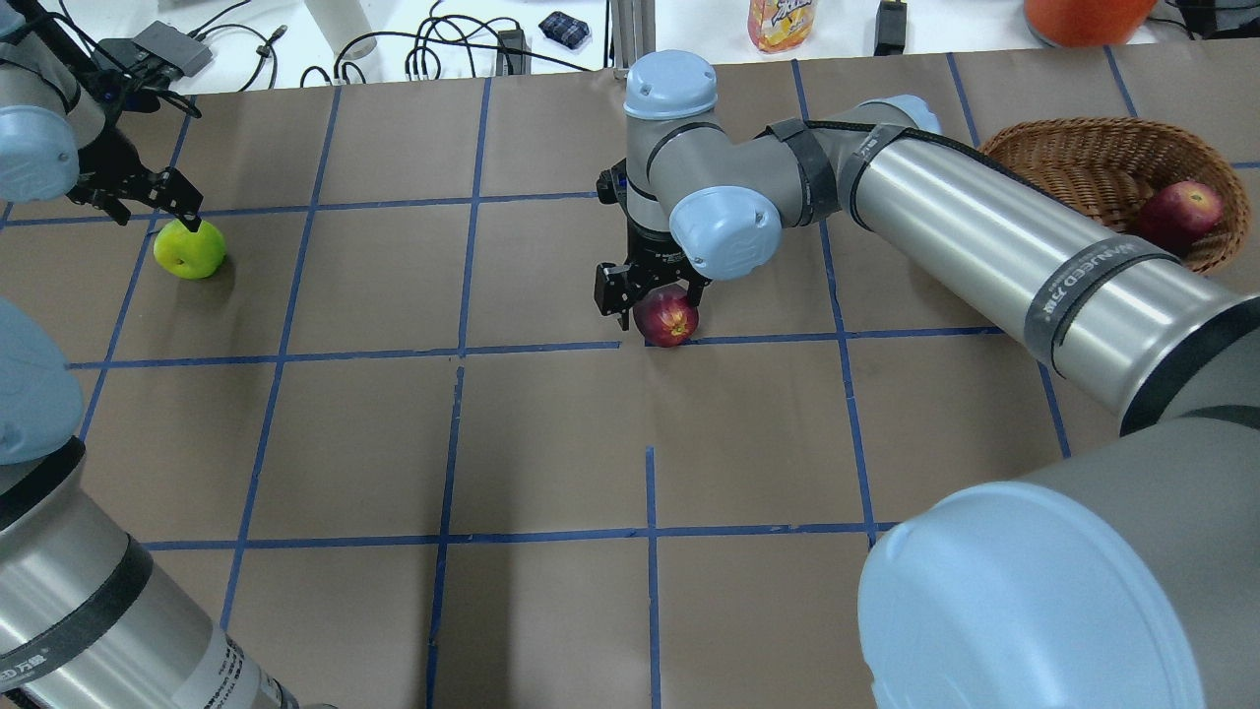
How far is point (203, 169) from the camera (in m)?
1.05
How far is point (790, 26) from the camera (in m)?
1.13
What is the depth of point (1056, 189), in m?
0.92
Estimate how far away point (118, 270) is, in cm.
98.5
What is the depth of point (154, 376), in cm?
90.4
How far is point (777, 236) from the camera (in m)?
0.52
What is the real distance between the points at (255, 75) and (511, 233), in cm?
65.4
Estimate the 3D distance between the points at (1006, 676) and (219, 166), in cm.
118.6
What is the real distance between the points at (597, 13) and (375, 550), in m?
0.98
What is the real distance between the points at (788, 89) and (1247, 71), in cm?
66.8
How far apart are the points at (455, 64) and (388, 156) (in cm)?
28.2
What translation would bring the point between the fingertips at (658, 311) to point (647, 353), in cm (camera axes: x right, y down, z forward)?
-1.2, 5.0, 5.0
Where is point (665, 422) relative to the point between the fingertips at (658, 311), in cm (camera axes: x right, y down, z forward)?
1.0, 13.5, 1.2
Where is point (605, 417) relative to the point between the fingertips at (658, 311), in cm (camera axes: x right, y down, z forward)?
-6.3, 12.8, 1.8
